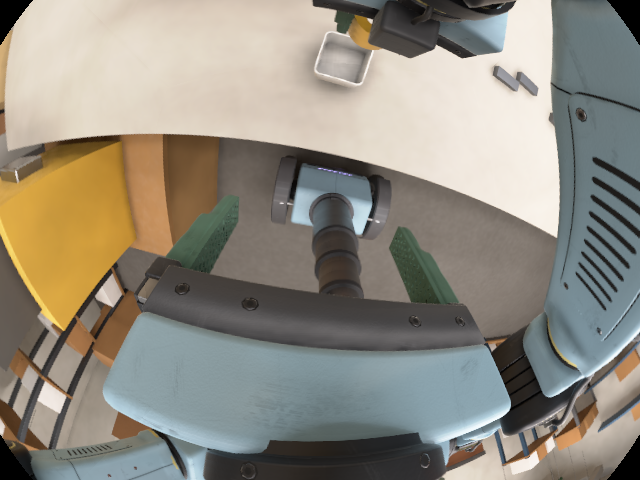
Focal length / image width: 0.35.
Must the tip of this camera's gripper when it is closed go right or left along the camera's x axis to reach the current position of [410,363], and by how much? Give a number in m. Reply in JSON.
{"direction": "right", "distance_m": 0.025}

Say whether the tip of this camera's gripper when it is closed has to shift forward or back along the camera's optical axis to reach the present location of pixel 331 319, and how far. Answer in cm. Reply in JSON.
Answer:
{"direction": "back", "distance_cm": 9.3}

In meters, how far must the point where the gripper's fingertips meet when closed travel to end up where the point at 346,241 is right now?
0.55

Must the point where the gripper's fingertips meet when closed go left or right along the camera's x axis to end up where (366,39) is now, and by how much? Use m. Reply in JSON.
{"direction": "right", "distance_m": 0.045}

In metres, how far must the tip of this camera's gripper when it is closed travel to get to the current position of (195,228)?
0.08

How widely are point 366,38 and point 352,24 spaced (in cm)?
2.1

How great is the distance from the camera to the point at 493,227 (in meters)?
1.46

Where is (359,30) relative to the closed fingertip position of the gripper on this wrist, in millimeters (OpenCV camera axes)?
(37, -181, -11)

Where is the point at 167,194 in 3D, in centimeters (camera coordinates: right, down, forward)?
(-57.9, -17.3, 70.9)

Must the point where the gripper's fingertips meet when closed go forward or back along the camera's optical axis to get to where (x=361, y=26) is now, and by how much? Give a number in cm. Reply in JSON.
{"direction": "back", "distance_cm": 2.0}

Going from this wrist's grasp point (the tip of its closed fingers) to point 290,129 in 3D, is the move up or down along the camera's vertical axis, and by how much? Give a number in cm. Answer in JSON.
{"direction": "up", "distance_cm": 18.3}

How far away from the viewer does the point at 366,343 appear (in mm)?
55

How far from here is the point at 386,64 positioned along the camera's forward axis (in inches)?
11.53

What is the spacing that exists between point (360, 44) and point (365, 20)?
0.04 metres

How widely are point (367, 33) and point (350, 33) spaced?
4.2cm

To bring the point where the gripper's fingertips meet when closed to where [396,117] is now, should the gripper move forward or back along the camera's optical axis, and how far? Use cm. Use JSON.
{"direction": "forward", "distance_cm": 19.5}

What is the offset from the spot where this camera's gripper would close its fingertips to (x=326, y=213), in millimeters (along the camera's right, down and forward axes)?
(25, -86, 675)

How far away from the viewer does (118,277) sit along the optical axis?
1754mm

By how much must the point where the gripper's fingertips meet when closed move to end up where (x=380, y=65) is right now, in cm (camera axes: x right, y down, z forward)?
(10.4, -28.6, 14.2)

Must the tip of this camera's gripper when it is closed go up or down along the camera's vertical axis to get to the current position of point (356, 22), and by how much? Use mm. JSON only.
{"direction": "up", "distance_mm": 182}
